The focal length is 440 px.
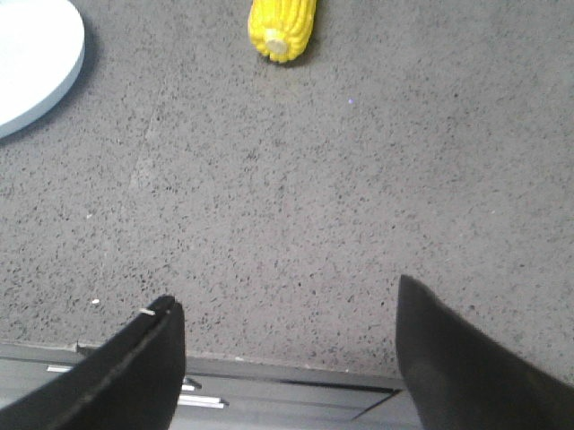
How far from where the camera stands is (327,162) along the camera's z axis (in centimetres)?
32.3

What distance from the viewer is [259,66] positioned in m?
0.38

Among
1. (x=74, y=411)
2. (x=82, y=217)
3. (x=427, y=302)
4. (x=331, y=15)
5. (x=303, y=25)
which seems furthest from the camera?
(x=331, y=15)

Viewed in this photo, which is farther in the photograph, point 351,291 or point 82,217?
point 82,217

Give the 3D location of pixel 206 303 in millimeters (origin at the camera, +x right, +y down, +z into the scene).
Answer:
(-48, 61, 273)

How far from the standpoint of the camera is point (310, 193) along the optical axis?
1.016ft

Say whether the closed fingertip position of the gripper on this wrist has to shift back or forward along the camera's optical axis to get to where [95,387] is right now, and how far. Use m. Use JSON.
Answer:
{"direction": "back", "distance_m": 0.043}

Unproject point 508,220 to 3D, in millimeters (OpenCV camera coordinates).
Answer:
(149, 11, 295)

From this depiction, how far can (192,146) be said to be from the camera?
13.13 inches

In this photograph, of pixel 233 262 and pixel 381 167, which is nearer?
pixel 233 262

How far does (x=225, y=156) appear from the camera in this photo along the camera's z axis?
12.92 inches

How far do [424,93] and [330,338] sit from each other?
0.21 m

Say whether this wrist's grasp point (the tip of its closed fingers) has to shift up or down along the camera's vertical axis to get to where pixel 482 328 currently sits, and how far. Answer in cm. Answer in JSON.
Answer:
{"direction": "down", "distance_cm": 4.1}

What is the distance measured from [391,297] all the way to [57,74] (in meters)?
0.31

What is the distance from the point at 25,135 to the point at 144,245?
0.14m

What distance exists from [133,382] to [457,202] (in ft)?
0.88

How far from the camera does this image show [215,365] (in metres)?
0.27

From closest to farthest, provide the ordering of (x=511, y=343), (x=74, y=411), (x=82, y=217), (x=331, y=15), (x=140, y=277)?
(x=74, y=411) < (x=511, y=343) < (x=140, y=277) < (x=82, y=217) < (x=331, y=15)

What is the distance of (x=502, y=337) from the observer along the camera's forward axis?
0.846 feet

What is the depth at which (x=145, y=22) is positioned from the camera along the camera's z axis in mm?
406

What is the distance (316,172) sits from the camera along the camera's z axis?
1.045 feet

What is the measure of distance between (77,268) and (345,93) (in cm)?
23.5

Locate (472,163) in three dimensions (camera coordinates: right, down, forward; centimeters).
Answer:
(13.4, -2.9, 31.8)

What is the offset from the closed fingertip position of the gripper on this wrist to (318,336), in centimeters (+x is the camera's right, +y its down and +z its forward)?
(1.7, 4.6, 14.5)

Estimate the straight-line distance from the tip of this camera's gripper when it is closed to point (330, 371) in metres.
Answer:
0.15

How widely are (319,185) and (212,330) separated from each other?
12.2 cm

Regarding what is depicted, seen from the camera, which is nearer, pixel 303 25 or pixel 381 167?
pixel 381 167
